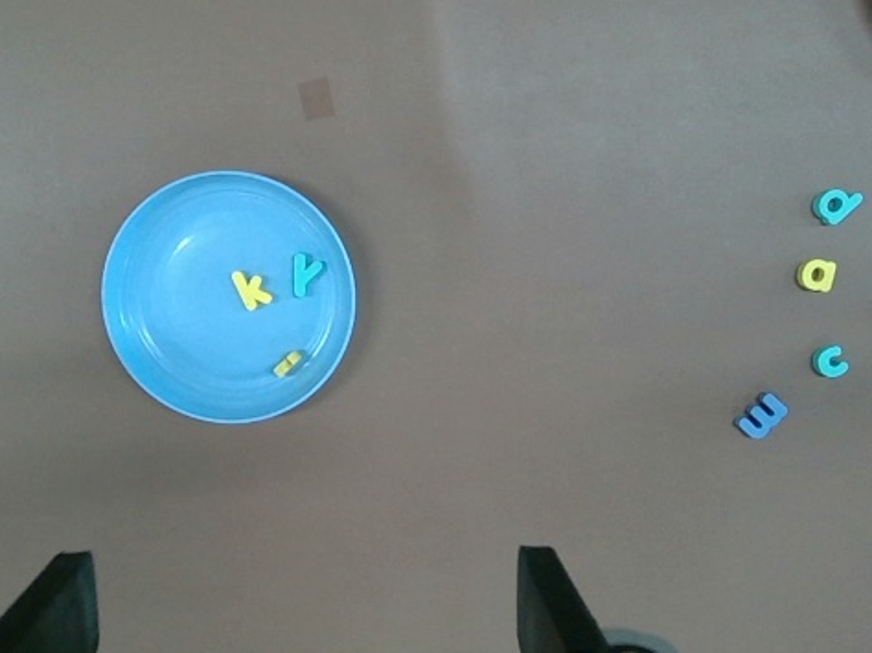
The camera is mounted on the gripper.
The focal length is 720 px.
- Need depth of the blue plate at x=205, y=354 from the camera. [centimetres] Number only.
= 57
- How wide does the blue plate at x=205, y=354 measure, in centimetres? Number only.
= 20
